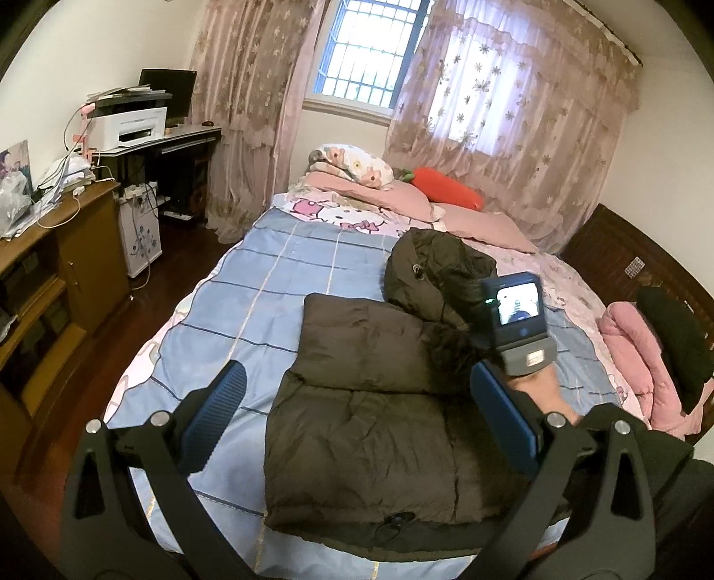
### camera to pixel [252, 60] distance pls
In centimetres, please. Tell me briefly.
From the lens, pixel [252, 60] is about 112.3 cm away.

### Is pixel [305, 404] out past 63 cm from the camera?
no

### Need depth of pixel [207, 163] from the camera. In centimetres, please. Tell me briefly.
The distance from the camera to pixel [207, 163] is 149.7 cm.

### So how far away from us is pixel [408, 210] in this picture? In centimetres, please. Tell me briefly.
In camera coordinates, pixel [408, 210] has a depth of 132.2 cm.

